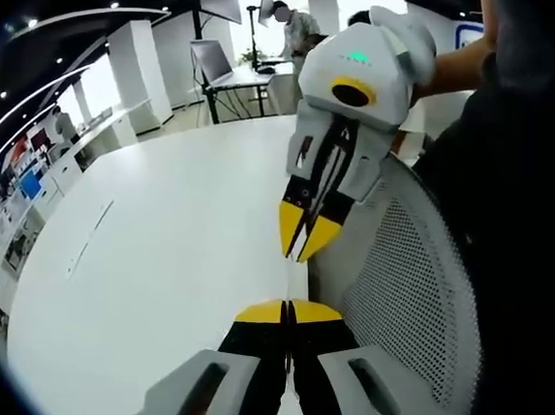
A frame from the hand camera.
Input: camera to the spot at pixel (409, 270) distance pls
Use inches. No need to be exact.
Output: Approximately 7 in.
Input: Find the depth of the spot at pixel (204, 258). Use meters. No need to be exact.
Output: Approximately 0.33 m.
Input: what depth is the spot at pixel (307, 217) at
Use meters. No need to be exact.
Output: Approximately 0.17 m.
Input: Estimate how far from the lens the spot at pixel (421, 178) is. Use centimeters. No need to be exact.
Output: Approximately 17 cm.
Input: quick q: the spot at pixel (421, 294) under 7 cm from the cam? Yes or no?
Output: No.
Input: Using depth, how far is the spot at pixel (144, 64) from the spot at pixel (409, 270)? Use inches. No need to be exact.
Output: Approximately 189 in.
